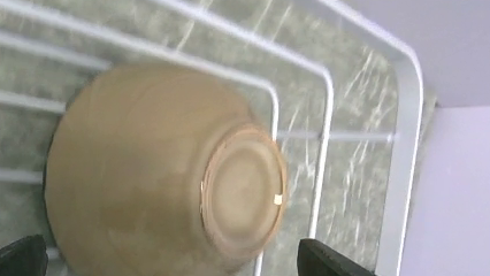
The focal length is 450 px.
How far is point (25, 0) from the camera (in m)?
0.19
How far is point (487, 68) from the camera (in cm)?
41.5
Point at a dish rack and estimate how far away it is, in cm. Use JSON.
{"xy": [399, 55], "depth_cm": 18.0}
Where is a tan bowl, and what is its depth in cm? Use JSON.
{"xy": [167, 174], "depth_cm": 16.2}
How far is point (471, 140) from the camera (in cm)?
49.1
